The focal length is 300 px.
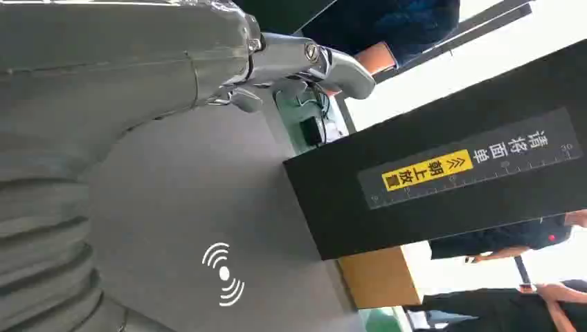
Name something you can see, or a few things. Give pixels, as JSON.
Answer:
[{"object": "yellow label", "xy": [425, 169]}, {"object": "wireless symbol", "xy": [223, 274]}]

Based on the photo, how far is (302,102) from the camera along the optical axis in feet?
2.093
